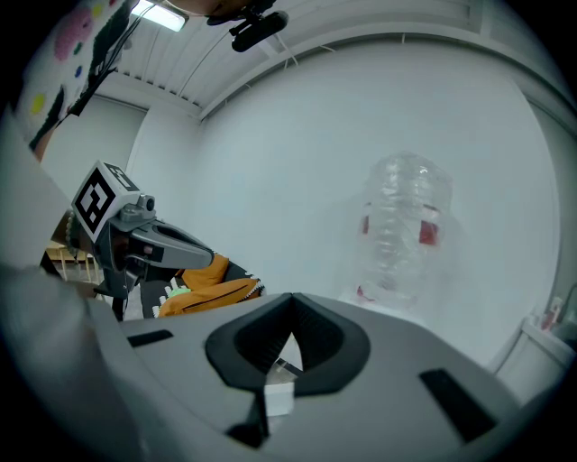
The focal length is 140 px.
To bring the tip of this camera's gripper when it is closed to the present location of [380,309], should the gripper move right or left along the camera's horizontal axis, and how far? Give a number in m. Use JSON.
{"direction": "right", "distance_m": 0.271}

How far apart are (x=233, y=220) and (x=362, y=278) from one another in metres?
1.00

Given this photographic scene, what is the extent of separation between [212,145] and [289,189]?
1.56 m

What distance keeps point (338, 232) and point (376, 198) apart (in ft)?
0.93

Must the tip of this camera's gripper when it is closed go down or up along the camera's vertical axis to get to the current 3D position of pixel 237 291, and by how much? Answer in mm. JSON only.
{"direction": "down", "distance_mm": 285}

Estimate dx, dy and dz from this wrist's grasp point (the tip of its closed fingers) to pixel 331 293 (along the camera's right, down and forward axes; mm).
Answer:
(195, 266, 512)

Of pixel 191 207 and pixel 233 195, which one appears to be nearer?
pixel 233 195

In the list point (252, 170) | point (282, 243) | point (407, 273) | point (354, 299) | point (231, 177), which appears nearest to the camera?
point (407, 273)

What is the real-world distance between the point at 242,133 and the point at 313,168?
0.96 meters

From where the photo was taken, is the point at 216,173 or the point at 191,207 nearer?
the point at 216,173

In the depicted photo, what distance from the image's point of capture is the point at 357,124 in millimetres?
586

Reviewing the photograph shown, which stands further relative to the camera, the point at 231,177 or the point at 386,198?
the point at 231,177

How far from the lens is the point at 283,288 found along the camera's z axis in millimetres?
770

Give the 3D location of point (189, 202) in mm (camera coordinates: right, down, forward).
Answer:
(-1522, -389, 1702)

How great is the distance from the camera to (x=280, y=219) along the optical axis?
0.80m

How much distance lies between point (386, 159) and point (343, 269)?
0.48 meters

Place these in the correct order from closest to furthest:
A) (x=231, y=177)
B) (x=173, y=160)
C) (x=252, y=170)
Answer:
(x=252, y=170)
(x=231, y=177)
(x=173, y=160)

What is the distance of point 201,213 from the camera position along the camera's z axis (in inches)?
55.91

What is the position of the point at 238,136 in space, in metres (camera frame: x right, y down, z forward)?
(-0.555, -0.936, 1.170)

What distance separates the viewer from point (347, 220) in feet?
1.98

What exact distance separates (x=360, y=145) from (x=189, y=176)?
2.40 m

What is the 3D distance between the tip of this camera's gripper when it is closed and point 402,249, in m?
0.35

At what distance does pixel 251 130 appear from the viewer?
3.474 ft

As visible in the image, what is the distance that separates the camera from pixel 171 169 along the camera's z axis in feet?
5.24

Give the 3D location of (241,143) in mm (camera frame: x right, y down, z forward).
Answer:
(-493, -808, 1122)

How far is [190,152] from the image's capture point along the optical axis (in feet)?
5.98

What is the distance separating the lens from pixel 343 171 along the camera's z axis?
62.5 cm
